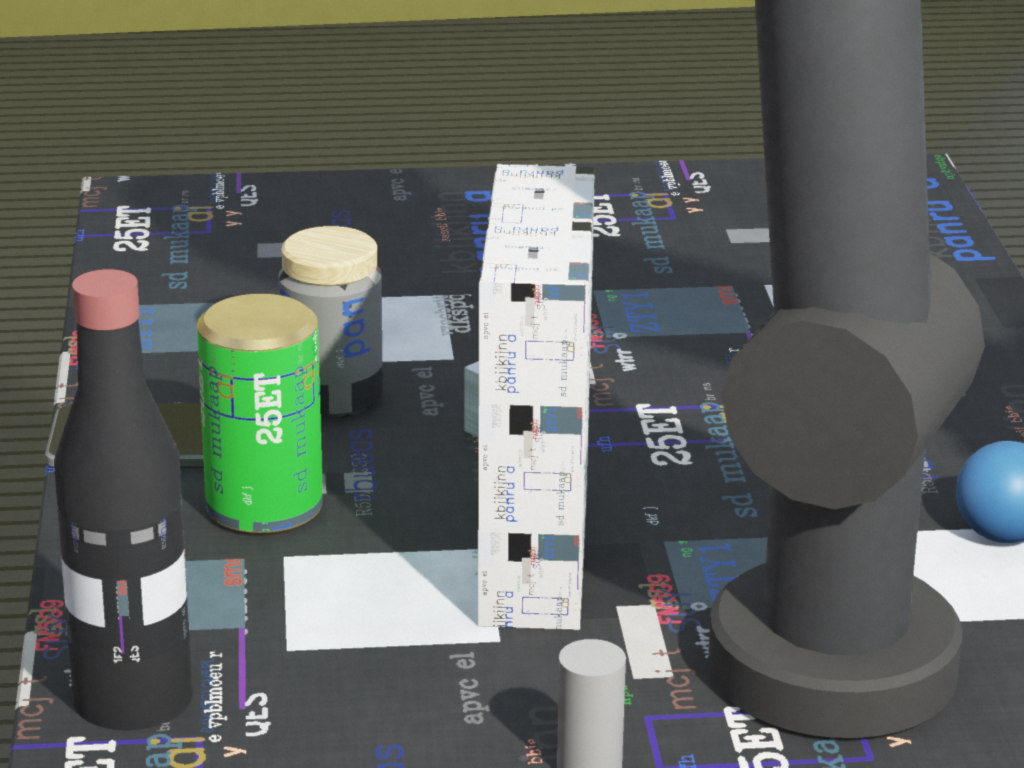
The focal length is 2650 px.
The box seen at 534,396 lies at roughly 1.34 m from the camera.
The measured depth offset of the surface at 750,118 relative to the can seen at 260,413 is 2.73 m.
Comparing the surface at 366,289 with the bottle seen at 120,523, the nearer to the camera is the bottle seen at 120,523.
